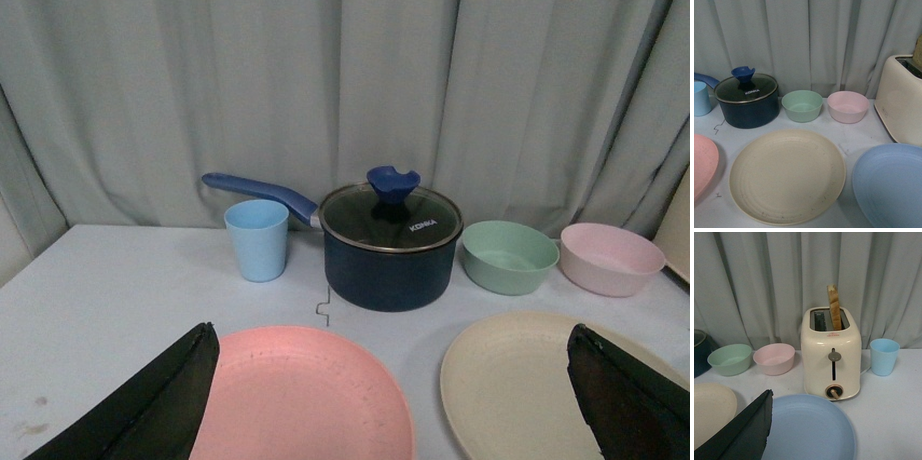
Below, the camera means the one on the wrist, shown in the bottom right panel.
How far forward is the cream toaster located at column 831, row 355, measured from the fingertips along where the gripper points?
Roughly 228 millimetres

